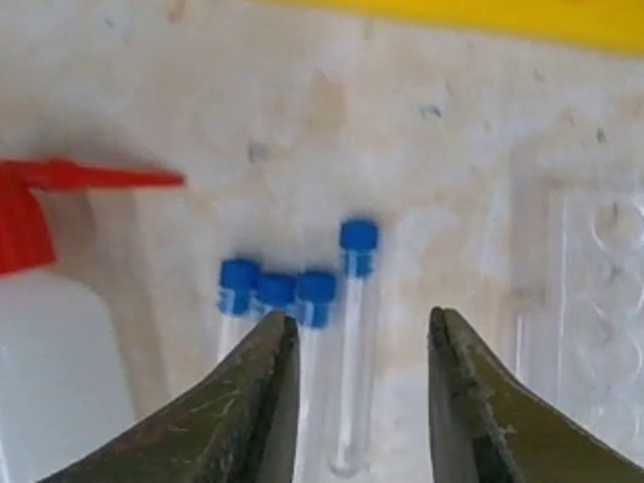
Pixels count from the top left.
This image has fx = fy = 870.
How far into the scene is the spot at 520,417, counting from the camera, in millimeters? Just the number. 96
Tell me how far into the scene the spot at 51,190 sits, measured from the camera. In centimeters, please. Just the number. 28.0
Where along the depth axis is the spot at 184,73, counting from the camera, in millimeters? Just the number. 289
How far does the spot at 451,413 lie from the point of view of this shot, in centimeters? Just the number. 11.3
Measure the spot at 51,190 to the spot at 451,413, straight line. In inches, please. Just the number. 7.9
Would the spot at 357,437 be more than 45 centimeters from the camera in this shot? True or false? False.
